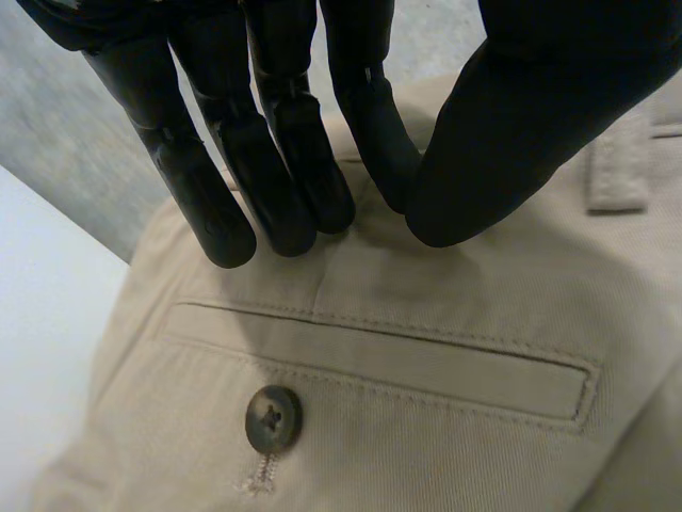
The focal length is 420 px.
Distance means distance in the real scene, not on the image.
1. Length of the straight line joining pixel [480, 31] and pixel [14, 172]? Roughly is fine.
~582 millimeters.
2. Tell me the distance from the viewpoint to pixel [55, 56]. Roughly is fine.
~427 millimeters.
3. Find the depth of pixel [480, 31]. Roughly is fine.
~555 millimeters.
4. Let me know the depth of pixel [14, 172]. Roughly is fine.
~434 millimeters.
5. is pixel [314, 53] closer than 300 millimeters to the camera
Write 1 for yes and 0 for no.
0
6. What's the distance to pixel [78, 173] from the camera position? Roughly is fine.
~450 millimeters.
7. What's the z-distance of pixel [132, 245] from the camera? Roughly is fine.
~478 millimeters.
8. Taking depth into account, what's the distance between pixel [132, 245] and pixel [150, 190]? Roughly is fine.
~67 millimeters.
